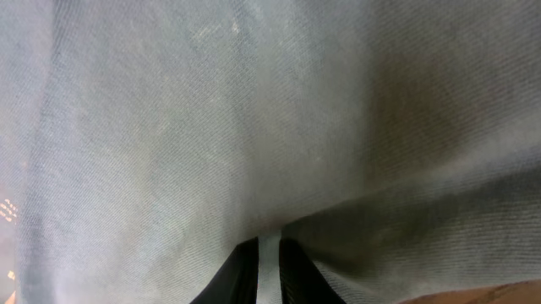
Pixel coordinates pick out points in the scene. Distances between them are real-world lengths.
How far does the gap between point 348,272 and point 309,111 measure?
0.183 feet

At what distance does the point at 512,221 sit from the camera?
0.213 ft

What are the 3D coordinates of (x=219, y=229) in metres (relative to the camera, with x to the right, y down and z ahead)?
(-0.018, 0.028, 0.099)

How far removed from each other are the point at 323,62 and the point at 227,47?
2.4 cm

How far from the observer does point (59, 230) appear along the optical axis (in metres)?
0.139

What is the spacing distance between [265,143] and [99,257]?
0.394ft

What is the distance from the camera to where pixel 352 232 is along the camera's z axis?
82 mm

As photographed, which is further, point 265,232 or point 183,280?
point 183,280

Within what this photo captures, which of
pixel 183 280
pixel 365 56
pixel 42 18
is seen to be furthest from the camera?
pixel 183 280

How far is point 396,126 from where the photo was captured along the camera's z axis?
6.4cm

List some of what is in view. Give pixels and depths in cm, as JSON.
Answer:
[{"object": "shirt", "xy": [211, 110], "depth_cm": 7.7}]

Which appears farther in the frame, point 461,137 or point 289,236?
point 289,236

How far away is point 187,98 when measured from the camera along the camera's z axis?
0.255 feet

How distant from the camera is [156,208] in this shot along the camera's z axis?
0.345 ft

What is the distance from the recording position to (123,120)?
89 millimetres

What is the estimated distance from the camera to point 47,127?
0.104 m

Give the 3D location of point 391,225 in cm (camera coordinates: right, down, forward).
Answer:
(3.5, 2.1, 7.7)

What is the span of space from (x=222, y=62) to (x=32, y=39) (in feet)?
0.219
